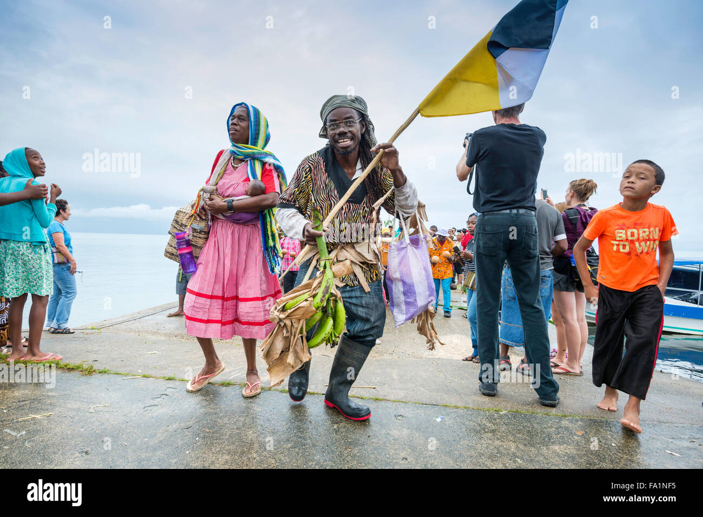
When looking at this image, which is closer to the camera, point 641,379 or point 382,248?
point 641,379

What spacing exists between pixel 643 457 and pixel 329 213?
2.25m

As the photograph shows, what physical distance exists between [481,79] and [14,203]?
4.16m

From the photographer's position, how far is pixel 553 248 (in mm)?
3564

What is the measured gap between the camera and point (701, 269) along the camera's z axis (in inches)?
376

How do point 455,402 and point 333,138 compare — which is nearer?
point 333,138

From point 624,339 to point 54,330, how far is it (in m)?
6.63

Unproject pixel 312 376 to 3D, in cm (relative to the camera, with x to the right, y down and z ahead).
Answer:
(-35, 107, 318)

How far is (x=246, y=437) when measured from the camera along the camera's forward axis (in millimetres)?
2025

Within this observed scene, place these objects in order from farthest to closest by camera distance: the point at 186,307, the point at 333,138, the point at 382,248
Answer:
the point at 382,248 → the point at 186,307 → the point at 333,138

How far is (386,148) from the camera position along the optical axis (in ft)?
6.84

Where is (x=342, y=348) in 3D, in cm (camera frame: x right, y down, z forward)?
(-6, 60, 232)

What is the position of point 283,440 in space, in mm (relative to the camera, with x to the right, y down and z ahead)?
(-391, 1041, 1996)

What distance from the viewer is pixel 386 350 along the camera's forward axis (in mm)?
4559

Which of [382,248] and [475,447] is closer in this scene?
[475,447]

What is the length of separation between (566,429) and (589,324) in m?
8.03

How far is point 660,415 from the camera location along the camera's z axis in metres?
2.52

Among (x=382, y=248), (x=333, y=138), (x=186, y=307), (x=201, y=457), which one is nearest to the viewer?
(x=201, y=457)

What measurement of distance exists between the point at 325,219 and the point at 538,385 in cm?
205

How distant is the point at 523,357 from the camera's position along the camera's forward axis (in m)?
4.18

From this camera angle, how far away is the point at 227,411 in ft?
7.73

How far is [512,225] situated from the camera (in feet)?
8.59

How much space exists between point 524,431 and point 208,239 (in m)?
2.61
